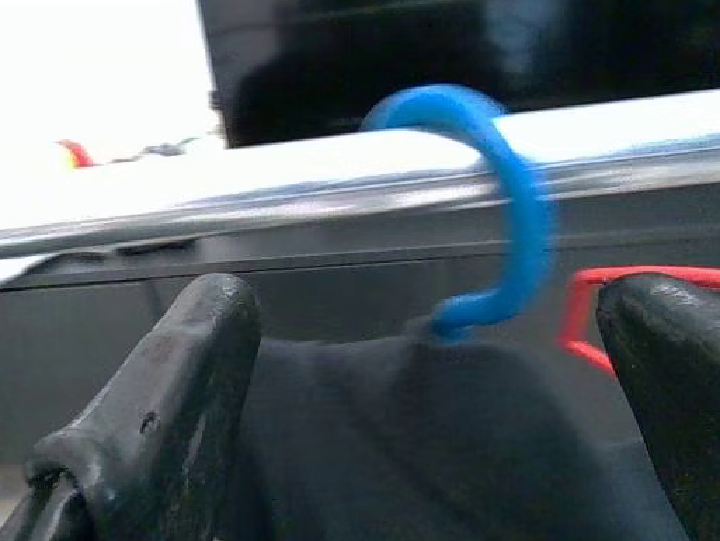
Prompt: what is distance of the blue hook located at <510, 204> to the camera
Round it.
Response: 13 cm.

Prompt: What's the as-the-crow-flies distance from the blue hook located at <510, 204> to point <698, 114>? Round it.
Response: 5 cm.

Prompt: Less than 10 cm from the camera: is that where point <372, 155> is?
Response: No.

